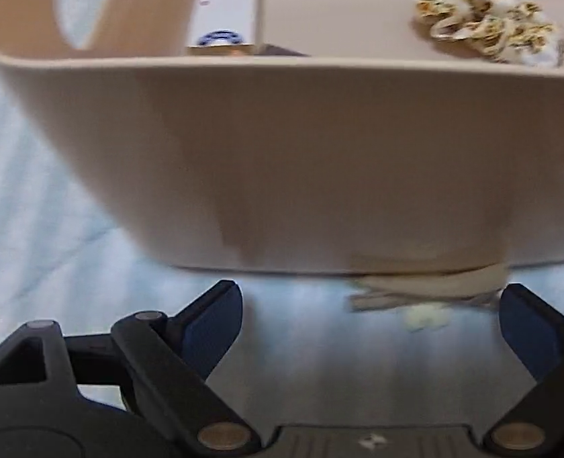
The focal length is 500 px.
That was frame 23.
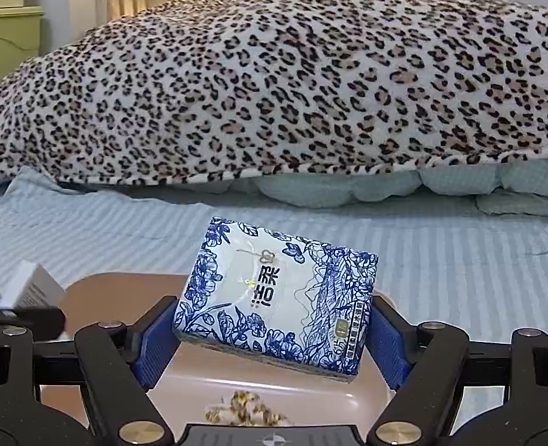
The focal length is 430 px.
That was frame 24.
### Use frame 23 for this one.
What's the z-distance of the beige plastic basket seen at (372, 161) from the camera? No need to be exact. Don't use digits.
ten centimetres

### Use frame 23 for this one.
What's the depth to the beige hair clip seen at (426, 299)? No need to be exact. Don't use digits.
seventeen centimetres

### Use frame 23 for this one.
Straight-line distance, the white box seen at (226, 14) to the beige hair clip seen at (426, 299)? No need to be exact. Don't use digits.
sixteen centimetres

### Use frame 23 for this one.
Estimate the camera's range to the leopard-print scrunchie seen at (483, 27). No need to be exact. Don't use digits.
twenty-one centimetres

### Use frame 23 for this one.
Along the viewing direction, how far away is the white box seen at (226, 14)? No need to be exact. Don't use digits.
twenty-three centimetres

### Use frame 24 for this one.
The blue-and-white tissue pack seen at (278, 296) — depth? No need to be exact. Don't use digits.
thirteen centimetres

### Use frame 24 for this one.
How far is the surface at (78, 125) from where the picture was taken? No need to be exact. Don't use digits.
eighty-two centimetres

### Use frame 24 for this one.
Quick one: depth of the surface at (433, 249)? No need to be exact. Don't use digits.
sixty-one centimetres

